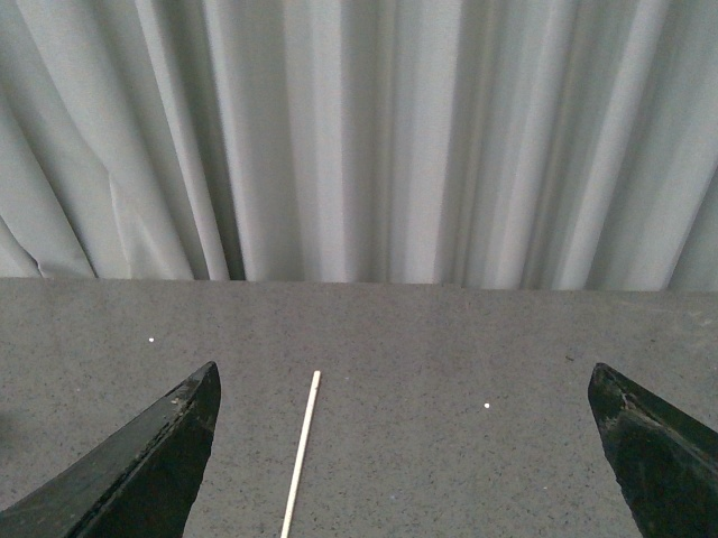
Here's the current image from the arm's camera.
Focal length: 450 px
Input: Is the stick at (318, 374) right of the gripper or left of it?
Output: In the photo, the stick at (318, 374) is found to the left of the gripper.
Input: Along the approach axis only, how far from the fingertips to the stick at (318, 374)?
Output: In the pointing direction, the distance still to close between the jaws and the stick at (318, 374) is 30.2 cm.
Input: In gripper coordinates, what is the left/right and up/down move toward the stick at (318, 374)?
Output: The in-plane displacement from the gripper axis to the stick at (318, 374) amounts to 5.6 cm left and 28.0 cm down.
